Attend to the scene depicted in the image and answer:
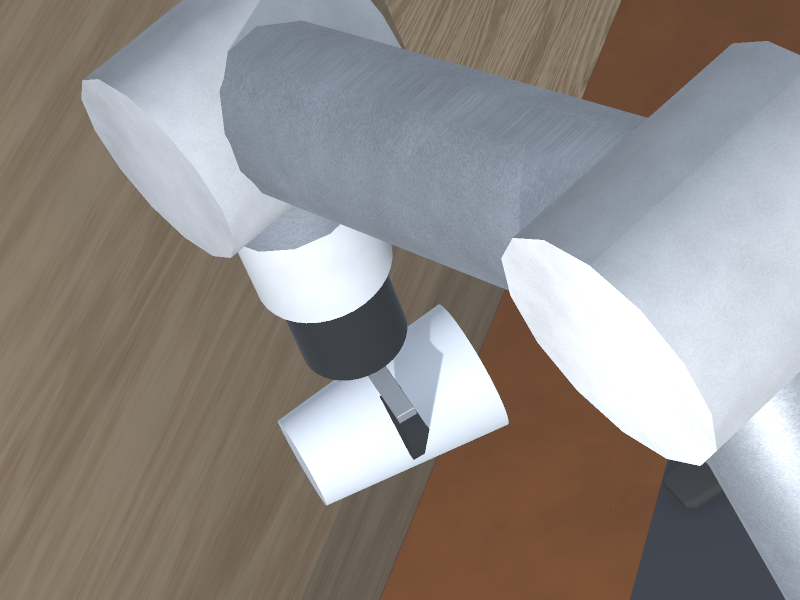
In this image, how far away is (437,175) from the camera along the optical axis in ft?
3.439

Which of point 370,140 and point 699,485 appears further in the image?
point 699,485

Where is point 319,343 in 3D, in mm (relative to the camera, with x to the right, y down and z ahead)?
(-42, 23, 1358)

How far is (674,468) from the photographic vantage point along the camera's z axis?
5.152ft

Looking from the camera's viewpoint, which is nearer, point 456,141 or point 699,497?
point 456,141

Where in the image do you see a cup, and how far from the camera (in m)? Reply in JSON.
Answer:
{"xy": [362, 428], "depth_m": 1.421}

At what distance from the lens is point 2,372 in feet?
5.426

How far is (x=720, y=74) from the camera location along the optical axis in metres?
0.961

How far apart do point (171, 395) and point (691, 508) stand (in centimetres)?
44.4

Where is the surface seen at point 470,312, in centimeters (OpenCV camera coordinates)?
(6.2, 1.1, 226.9)

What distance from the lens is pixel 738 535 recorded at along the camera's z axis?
1528mm

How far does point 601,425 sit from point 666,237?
0.722 m

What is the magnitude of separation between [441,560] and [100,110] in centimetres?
46.6

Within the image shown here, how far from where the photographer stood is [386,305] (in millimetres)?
1360

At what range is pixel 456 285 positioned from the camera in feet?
7.358

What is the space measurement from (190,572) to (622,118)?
92.9 centimetres

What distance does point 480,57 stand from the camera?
2931 mm

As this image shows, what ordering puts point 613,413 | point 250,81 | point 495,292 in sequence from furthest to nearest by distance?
point 495,292 → point 250,81 → point 613,413
